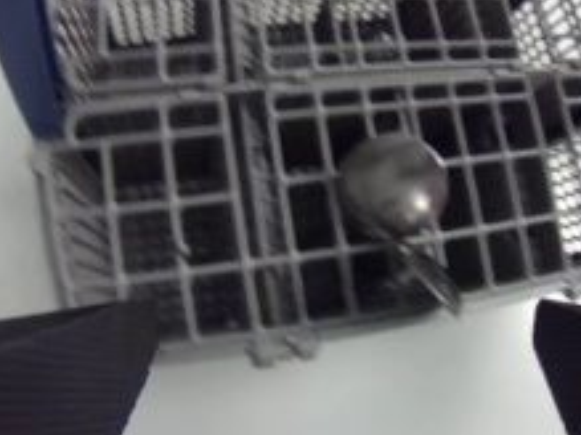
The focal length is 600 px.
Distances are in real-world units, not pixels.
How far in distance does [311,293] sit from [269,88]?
0.061 meters

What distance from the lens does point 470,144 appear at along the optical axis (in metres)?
0.192

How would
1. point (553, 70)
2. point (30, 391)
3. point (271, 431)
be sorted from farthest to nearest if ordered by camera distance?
1. point (271, 431)
2. point (553, 70)
3. point (30, 391)

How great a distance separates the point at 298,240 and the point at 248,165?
0.026 metres

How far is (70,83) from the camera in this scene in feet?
0.529

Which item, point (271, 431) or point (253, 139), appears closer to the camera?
point (253, 139)

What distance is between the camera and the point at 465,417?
0.937 ft

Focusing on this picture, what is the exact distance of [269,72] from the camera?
0.171 m

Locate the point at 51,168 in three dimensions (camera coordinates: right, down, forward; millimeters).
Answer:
(-67, -13, 159)

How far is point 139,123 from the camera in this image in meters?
0.170

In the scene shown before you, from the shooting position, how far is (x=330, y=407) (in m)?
0.278

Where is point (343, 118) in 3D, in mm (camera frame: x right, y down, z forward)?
(16, -30, 178)

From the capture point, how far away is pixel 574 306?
9.6 cm

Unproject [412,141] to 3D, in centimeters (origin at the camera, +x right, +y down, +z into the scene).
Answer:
(3.1, -1.9, 14.9)

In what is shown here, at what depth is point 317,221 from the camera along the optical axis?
0.176m

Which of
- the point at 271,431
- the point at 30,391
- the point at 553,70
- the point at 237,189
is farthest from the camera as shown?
the point at 271,431

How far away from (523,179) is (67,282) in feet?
0.474

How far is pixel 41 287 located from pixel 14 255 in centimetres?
2.0

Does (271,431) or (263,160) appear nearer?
(263,160)

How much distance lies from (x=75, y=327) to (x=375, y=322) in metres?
0.100

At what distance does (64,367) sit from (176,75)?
11.1 cm

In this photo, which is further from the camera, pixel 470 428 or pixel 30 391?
pixel 470 428

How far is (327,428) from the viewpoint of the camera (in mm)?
276
